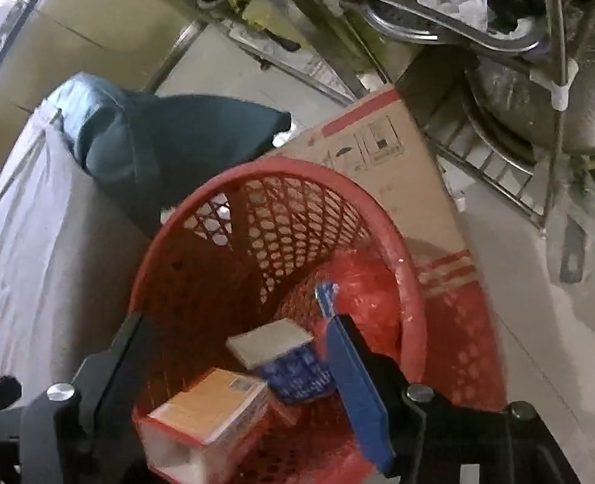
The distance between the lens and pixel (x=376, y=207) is 19.5 cm.
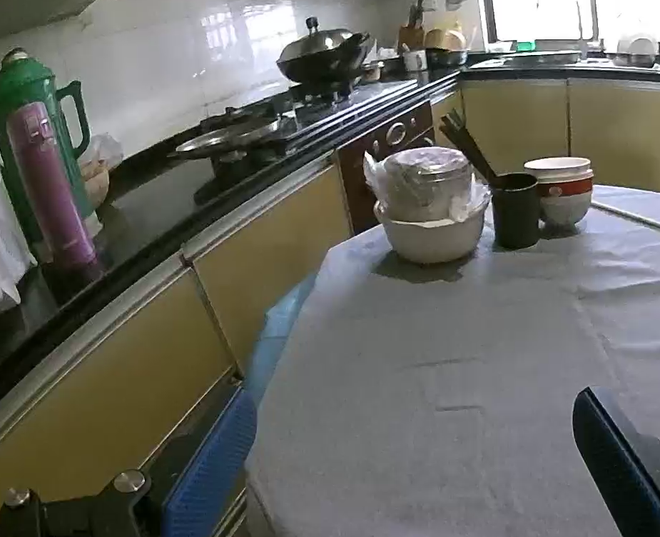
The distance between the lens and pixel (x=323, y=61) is 125.0 cm.
